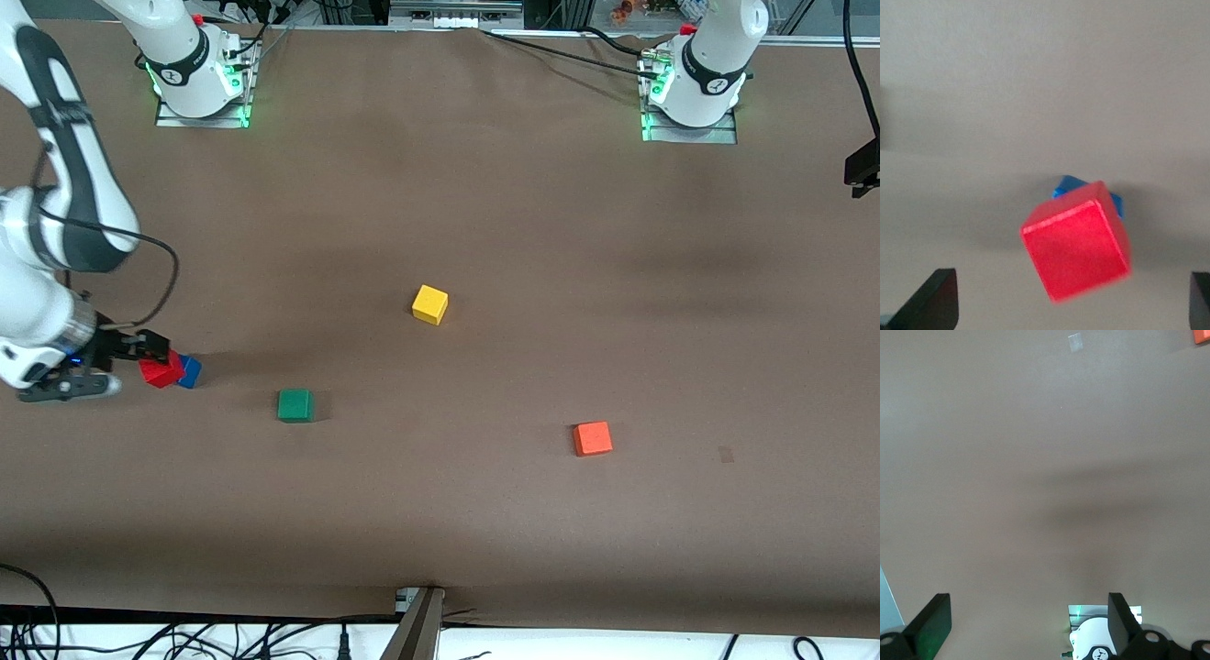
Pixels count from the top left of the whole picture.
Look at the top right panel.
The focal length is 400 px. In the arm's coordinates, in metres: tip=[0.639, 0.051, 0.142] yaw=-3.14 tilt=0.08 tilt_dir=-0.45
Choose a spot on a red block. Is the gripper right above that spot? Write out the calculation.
Red block: at (1077, 251)
Where the gripper would land: (1089, 240)
Offset right in the picture: about -0.007 m
Offset up in the picture: about -0.006 m
Picture right, in the arm's axes = (cos(yaw), sin(yaw)) = (cos(-3.14), sin(-3.14)) = (-1.000, -0.002)
Picture up, in the arm's axes = (-sin(yaw), cos(yaw)) = (0.002, -1.000)
Move = offset right * picture right + offset up * picture up = -0.007 * (-1.000, -0.002) + (-0.006) * (0.002, -1.000) = (0.007, 0.006) m
Goal = tip + move = (0.639, 0.051) + (0.007, 0.006) = (0.646, 0.057) m
Distance to move = sqrt(0.007^2 + 0.006^2) = 0.009 m
Lined up (within 0.02 m)? 0.009 < 0.02, so yes
